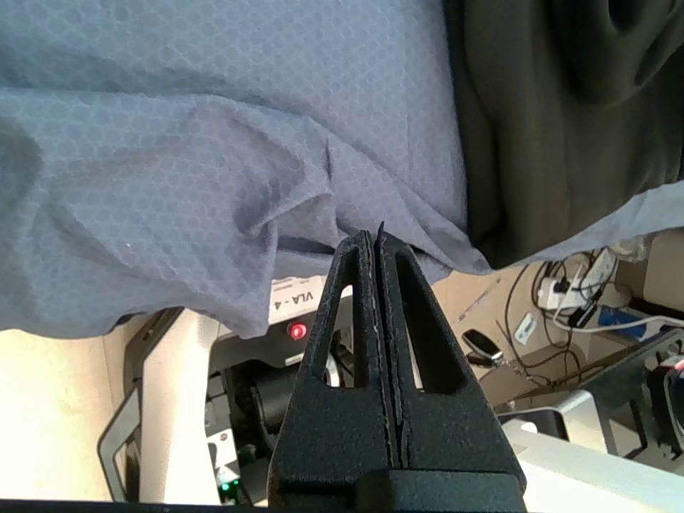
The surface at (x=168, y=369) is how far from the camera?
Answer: Approximately 594 millimetres
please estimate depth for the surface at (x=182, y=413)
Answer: Approximately 608 millimetres
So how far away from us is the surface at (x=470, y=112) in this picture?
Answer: Approximately 317 millimetres
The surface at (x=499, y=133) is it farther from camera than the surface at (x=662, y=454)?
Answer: No
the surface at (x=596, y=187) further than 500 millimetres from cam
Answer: No
